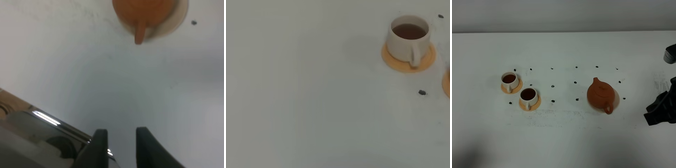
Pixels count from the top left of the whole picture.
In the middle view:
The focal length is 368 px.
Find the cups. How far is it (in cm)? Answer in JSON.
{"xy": [409, 37], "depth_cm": 52.1}
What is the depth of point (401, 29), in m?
0.52
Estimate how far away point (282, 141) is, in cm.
44.8
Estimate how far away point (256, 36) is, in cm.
56.9
